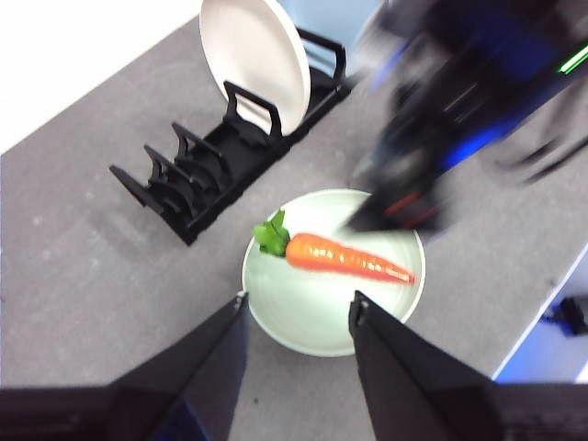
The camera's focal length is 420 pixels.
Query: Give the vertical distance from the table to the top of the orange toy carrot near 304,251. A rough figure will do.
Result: 5 cm.
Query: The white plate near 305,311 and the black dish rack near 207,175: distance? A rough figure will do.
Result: 24 cm.
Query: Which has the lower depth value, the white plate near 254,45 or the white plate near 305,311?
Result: The white plate near 305,311.
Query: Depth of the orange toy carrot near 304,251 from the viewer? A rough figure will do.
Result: 47 cm.
